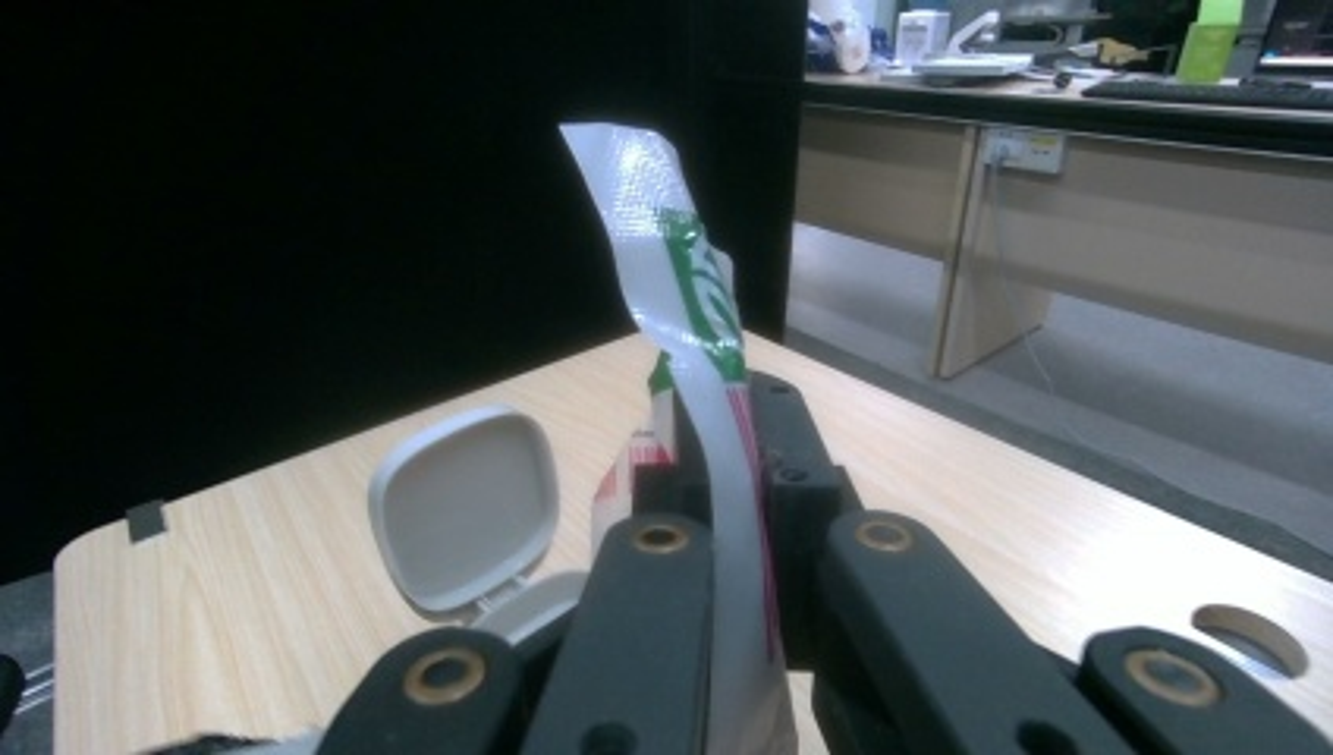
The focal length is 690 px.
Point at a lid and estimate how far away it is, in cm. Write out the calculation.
Position in the image: (463, 495)
Opposite edges: (382, 549), (551, 465)
Span in pixels = sqrt((551 - 382)^2 + (549 - 465)^2) = 189 px
Physical span: about 7.3 cm
Distance from the camera = focal length * physical span / span in pixels = 690 * 7.3 / 189 = 26.7 cm
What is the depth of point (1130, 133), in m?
1.227
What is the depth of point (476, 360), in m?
1.091
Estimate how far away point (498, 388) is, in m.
0.648
